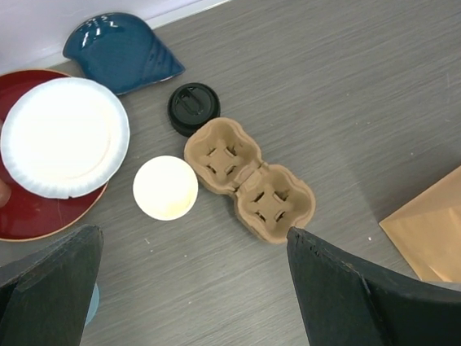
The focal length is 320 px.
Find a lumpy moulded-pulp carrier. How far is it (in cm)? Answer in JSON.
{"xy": [249, 180], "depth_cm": 47.6}
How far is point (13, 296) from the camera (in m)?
0.078
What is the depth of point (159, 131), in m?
0.565
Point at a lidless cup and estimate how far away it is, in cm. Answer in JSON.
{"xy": [164, 187], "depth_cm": 43.7}
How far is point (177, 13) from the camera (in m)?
0.615
